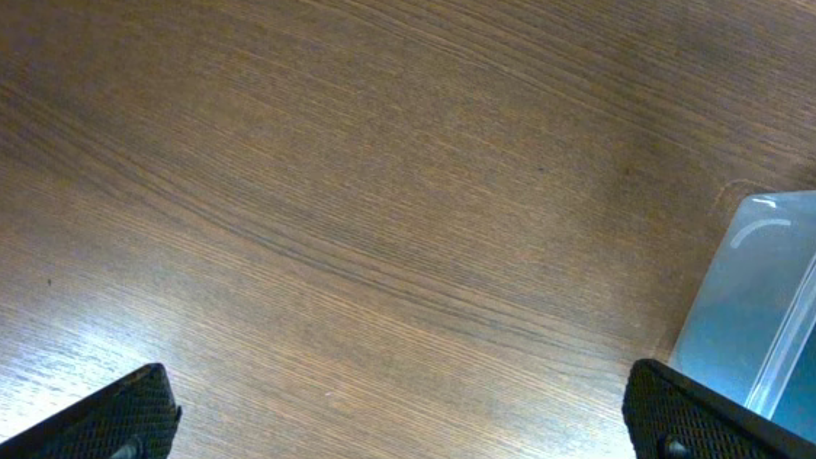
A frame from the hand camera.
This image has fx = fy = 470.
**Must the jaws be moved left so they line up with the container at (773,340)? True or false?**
False.

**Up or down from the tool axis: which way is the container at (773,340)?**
down

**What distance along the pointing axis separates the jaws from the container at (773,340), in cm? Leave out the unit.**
9.3

